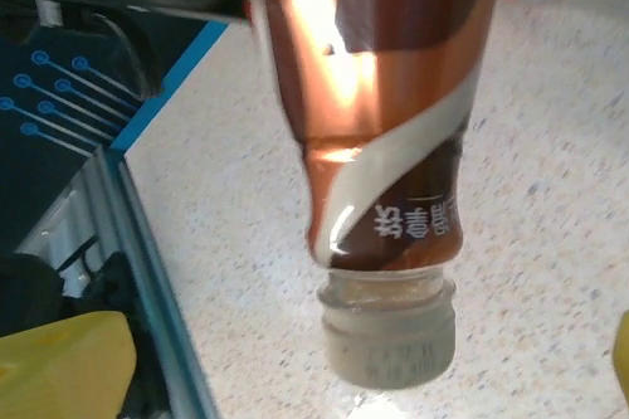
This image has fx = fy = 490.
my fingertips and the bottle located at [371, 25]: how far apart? The gap is 6 cm.
